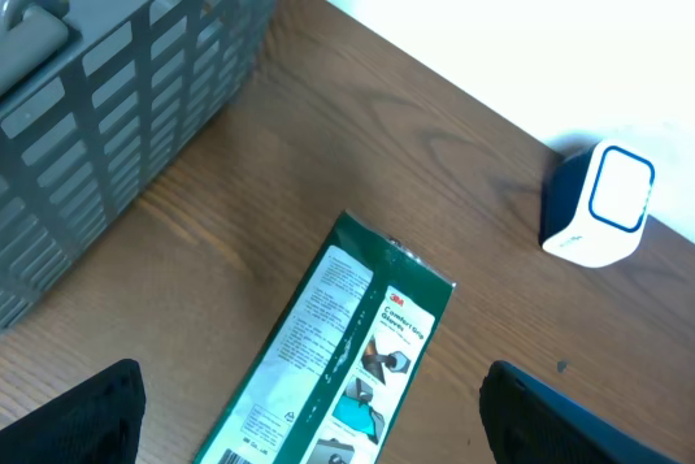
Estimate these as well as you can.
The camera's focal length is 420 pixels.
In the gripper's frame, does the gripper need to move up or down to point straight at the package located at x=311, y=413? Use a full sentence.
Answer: For pointing at the package located at x=311, y=413, the required vertical shift in the tool frame is down.
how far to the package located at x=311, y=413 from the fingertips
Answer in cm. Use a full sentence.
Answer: The Euclidean distance from the gripper fingertips to the package located at x=311, y=413 is 28.3 cm.
